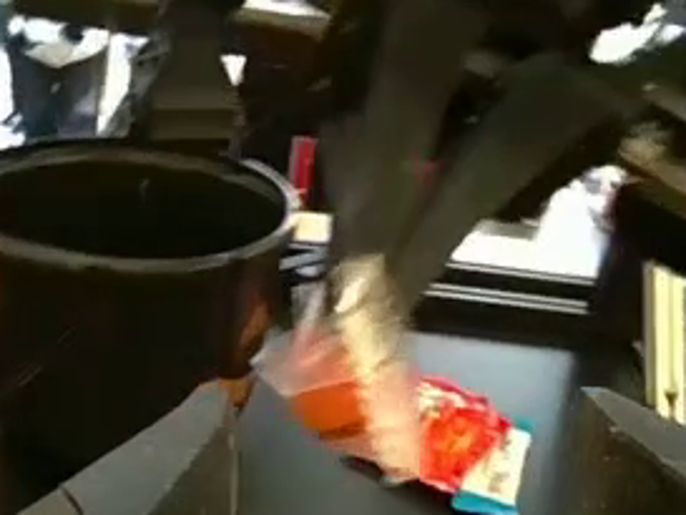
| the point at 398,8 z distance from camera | 17.7 centimetres |
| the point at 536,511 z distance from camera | 44.4 centimetres |
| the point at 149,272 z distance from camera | 34.0 centimetres |
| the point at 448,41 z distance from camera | 17.9 centimetres |
